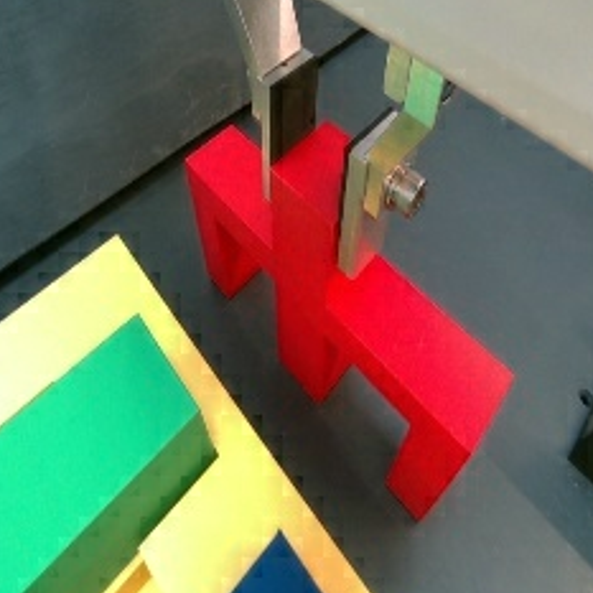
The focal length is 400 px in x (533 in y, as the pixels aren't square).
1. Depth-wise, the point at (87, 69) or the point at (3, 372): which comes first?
the point at (3, 372)
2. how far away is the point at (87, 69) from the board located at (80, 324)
about 15.5 centimeters
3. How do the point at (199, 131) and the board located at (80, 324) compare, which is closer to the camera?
the board located at (80, 324)
